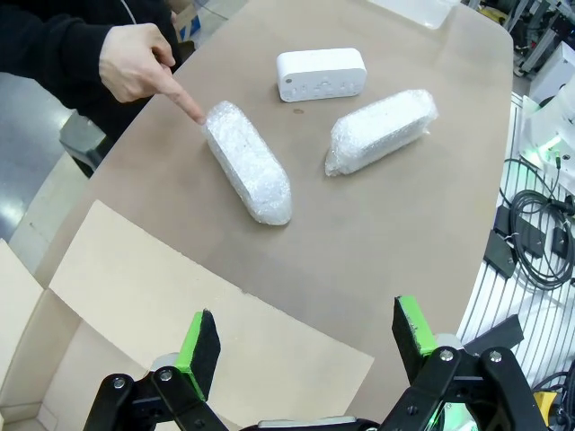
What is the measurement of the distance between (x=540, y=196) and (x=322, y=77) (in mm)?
600

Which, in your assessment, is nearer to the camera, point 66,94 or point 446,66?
point 66,94

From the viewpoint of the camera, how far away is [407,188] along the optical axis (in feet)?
1.51

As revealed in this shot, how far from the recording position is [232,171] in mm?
393

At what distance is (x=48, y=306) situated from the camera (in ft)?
1.02

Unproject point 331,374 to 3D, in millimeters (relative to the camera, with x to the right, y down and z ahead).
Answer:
(42, 147, 277)

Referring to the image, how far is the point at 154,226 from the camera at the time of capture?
0.44 meters

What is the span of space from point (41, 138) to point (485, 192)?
6.857 feet

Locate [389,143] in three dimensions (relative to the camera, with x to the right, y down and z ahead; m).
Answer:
(0.144, -0.103, 0.428)

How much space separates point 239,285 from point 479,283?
1.539 feet

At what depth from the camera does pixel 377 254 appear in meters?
0.43

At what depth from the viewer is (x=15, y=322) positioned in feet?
0.92

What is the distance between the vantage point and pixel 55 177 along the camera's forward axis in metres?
1.42

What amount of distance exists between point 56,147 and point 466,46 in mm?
1914

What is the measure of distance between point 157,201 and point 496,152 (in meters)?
0.57

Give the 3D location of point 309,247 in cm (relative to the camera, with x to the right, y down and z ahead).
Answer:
(3.1, 4.0, 43.0)

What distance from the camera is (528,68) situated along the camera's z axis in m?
1.58

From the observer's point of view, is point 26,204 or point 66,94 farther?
point 26,204

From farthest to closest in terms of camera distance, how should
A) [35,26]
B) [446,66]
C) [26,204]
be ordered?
[26,204], [446,66], [35,26]

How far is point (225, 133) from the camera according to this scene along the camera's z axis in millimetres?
397

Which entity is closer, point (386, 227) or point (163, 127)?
point (386, 227)

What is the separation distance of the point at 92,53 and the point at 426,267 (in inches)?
20.18

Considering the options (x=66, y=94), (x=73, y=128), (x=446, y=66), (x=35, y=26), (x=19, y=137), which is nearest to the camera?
(x=35, y=26)
